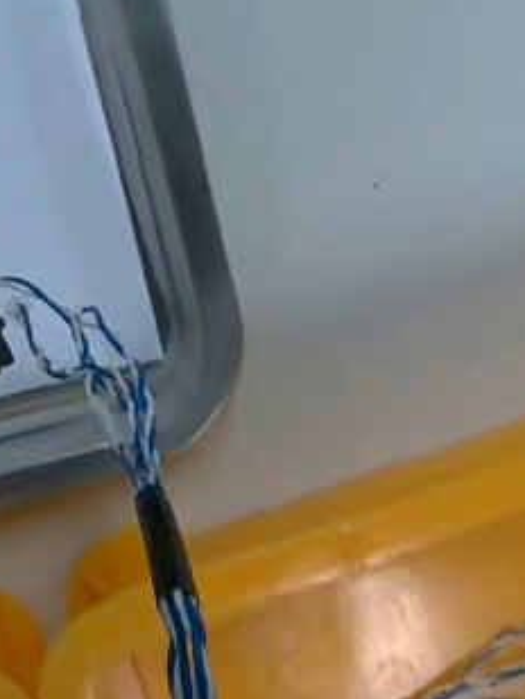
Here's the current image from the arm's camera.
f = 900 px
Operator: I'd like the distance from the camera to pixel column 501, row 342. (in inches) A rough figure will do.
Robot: Around 13 in.
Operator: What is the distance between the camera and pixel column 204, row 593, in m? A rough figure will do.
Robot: Around 0.24 m.
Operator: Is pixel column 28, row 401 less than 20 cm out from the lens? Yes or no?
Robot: No.
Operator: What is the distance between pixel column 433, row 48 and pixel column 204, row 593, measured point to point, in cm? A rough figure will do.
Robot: Around 19 cm.
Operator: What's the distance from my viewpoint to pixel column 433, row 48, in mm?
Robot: Around 296 mm.
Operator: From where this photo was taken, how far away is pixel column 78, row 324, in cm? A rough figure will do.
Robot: Around 28 cm.
